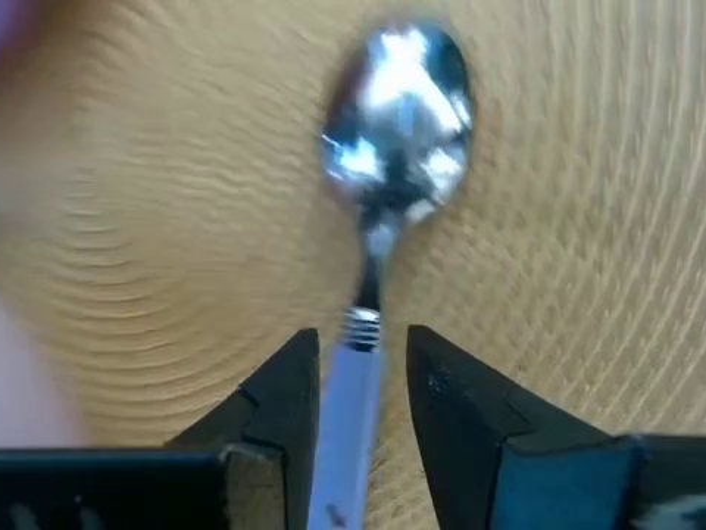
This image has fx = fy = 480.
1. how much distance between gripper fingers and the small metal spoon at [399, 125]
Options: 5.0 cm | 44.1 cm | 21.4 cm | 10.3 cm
5.0 cm
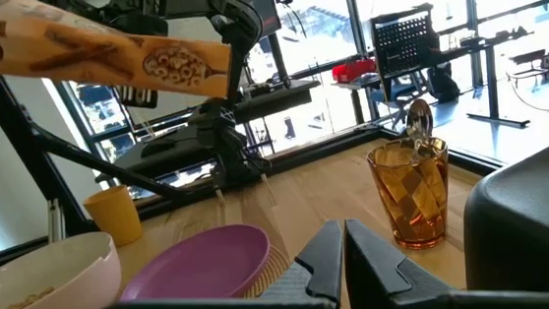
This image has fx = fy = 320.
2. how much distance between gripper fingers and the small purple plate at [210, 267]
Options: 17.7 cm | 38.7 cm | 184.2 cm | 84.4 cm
38.7 cm
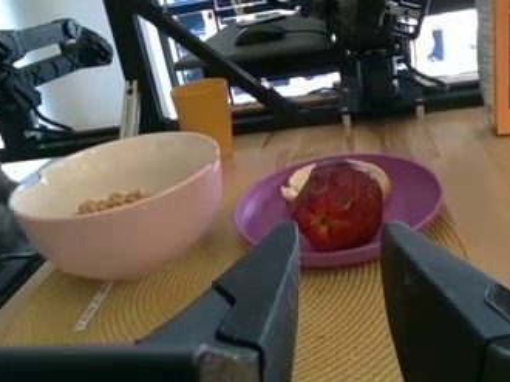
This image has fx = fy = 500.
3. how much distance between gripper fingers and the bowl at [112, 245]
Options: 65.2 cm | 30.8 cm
30.8 cm
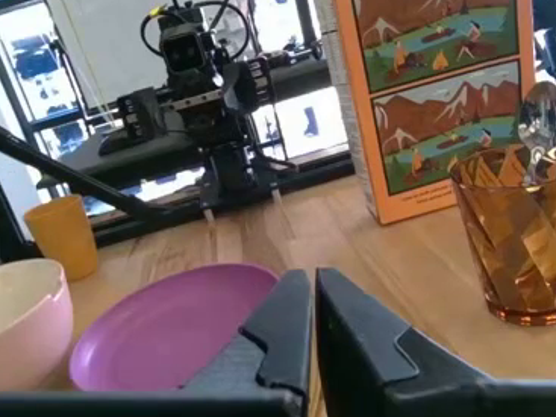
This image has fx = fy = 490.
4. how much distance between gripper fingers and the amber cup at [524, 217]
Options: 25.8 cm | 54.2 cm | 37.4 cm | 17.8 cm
25.8 cm
